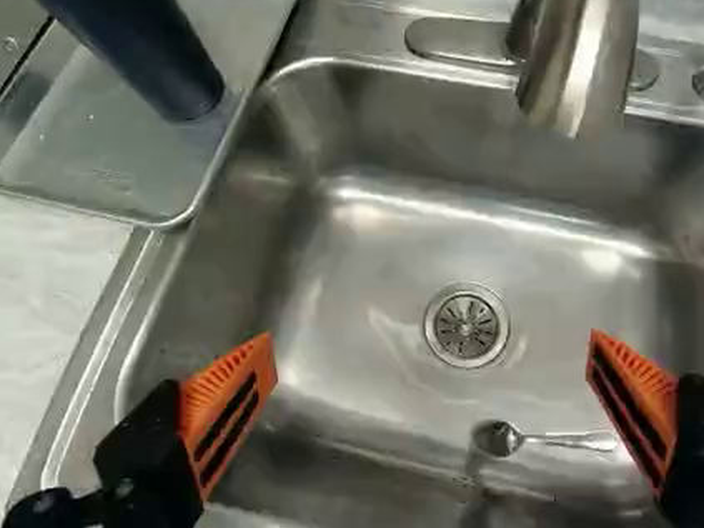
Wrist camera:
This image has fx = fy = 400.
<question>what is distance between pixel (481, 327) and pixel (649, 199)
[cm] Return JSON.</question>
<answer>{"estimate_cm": 26.7}</answer>
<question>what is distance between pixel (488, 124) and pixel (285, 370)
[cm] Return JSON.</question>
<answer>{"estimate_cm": 39.3}</answer>
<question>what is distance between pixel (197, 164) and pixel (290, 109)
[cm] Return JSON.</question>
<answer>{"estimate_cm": 12.3}</answer>
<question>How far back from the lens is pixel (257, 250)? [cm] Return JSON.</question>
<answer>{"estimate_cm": 48.8}</answer>
